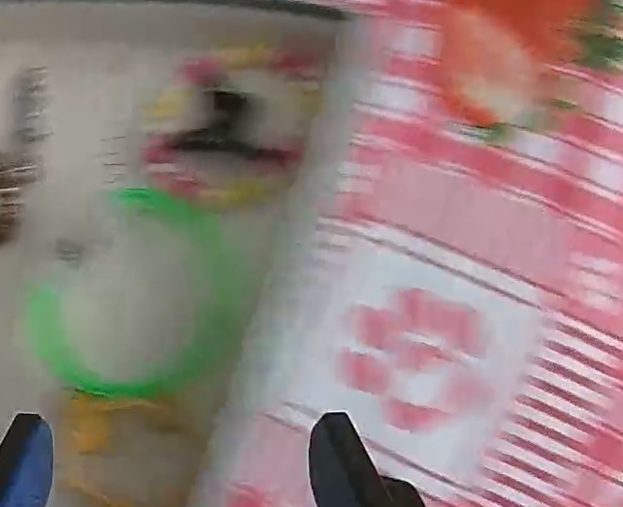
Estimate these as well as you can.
Prompt: Answer this for the image: the spot at pixel (x=515, y=489) closer to the camera than the spot at pixel (x=208, y=121)?
Response: Yes

Prompt: Let me know the depth of the spot at pixel (x=34, y=16). Roughly is fine.
Response: 24 centimetres

Prompt: I want to know how far the spot at pixel (x=109, y=263) is from the spot at pixel (x=98, y=359). Roughly is fine.
Response: 4 centimetres

Prompt: What's the camera depth reading for the spot at pixel (x=109, y=263)? Roughly is fine.
Response: 22 centimetres

Prompt: Where along the depth axis is the spot at pixel (x=522, y=74), counting from the camera? Roughly is fine.
Response: 21 centimetres

Prompt: Tell me how far it is between the spot at pixel (x=34, y=16) and the spot at pixel (x=186, y=236). Roughly is fine.
Response: 13 centimetres

